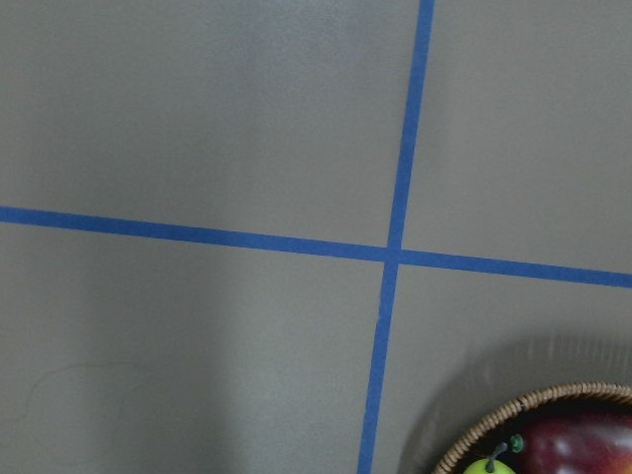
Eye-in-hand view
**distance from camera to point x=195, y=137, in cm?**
~30.5 centimeters

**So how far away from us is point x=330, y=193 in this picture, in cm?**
~31.5 centimeters

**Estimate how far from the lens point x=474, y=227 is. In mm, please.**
~323 millimeters

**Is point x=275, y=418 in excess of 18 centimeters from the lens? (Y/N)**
Y

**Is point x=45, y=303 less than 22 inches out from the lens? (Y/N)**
Y

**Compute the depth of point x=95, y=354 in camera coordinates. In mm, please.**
~310 millimeters

